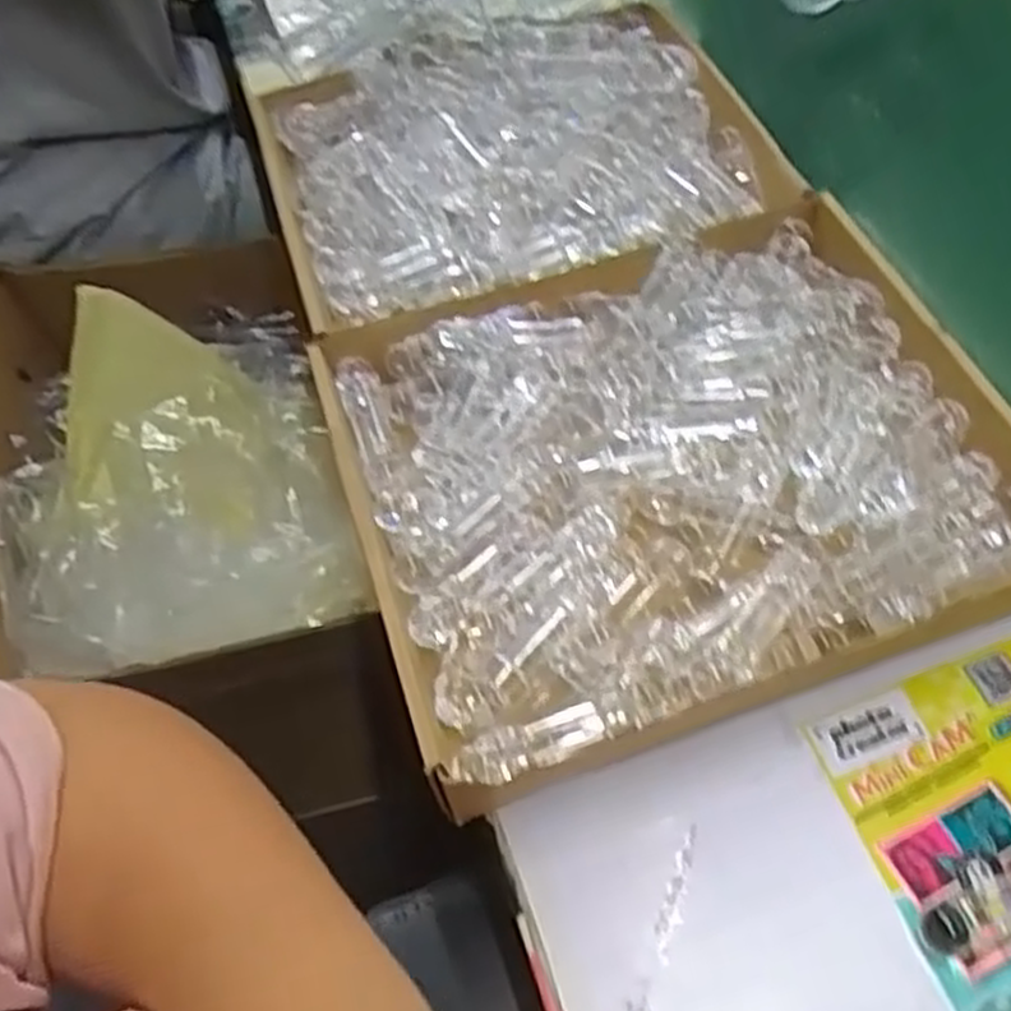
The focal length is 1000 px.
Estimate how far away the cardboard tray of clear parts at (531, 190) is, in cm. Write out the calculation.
Opposite edges: (284, 226), (736, 92)
Physical size ≈ 30.7 cm
Size in pixels = √((736 - 284)² + (226 - 92)²) = 471 px
Depth = focal length × physical size / size in pixels = 1000 × 30.7 / 471 = 65.2 cm
